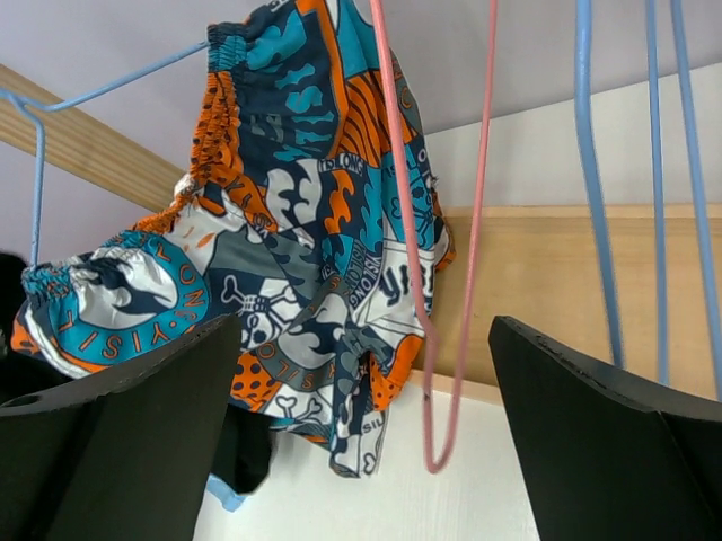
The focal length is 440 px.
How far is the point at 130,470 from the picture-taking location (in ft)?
0.271

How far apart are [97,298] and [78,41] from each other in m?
0.500

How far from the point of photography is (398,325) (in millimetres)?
503

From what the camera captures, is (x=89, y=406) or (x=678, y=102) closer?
(x=89, y=406)

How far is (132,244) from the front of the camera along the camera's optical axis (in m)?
0.360

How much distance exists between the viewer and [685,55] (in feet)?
1.718

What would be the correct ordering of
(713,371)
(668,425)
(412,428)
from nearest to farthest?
1. (668,425)
2. (713,371)
3. (412,428)

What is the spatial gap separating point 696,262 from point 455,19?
39.3 centimetres

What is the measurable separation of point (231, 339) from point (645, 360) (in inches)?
18.65

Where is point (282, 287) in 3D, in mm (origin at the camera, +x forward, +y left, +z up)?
(449, 81, -6)

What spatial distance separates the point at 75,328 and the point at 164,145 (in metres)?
0.614

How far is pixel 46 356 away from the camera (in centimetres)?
33.3

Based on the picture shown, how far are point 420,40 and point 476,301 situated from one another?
34.8 centimetres

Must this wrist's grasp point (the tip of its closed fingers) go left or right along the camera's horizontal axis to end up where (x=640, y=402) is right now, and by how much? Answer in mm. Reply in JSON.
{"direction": "right", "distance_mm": 49}

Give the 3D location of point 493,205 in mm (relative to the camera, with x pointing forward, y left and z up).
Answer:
(624, -190, 110)

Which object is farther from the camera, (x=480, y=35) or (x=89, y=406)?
(x=480, y=35)

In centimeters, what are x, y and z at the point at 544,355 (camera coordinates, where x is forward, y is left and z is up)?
(10.4, -4.4, -1.8)

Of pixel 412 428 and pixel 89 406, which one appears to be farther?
pixel 412 428

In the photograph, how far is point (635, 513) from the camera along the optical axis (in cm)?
7.0

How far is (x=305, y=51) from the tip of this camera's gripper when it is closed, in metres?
0.257

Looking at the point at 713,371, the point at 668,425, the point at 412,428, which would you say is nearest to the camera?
the point at 668,425

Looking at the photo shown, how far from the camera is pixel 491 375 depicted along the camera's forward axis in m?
0.534

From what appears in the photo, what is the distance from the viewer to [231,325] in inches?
5.59

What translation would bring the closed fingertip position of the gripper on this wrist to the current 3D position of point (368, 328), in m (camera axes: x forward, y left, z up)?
(0.353, -0.009, -0.037)

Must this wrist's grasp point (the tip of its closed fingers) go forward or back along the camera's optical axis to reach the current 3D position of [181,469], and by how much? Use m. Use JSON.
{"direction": "back", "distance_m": 0.045}

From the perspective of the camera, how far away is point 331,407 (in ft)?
1.874

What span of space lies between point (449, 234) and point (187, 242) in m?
0.343
